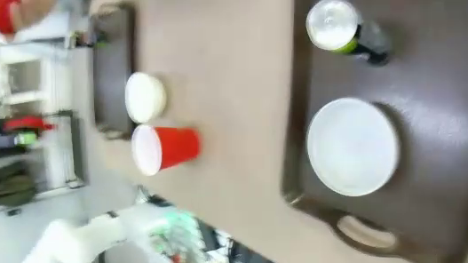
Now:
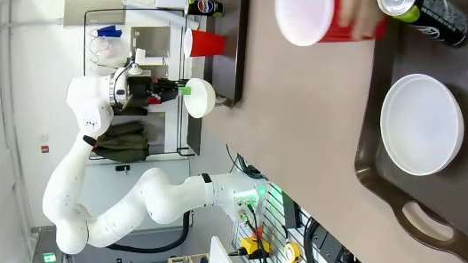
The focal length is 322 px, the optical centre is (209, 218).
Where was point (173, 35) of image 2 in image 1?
[45, 66]
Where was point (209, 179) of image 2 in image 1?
[115, 215]
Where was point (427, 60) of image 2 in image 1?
[349, 81]
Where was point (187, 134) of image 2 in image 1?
[74, 165]
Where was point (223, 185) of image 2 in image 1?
[131, 219]
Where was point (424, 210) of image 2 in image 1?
[361, 221]
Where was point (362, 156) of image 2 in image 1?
[290, 183]
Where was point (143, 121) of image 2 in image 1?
[24, 160]
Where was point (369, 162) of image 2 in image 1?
[298, 187]
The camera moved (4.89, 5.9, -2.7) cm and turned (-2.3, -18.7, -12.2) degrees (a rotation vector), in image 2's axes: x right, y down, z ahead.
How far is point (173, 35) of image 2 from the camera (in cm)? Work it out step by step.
Match in image 1: (45, 66)
Lens distortion: too large to triangulate
Depth ≈ 346.5 cm
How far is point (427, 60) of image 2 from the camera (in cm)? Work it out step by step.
Match in image 1: (349, 81)
Lens distortion: too large to triangulate
Depth ≈ 29.9 cm
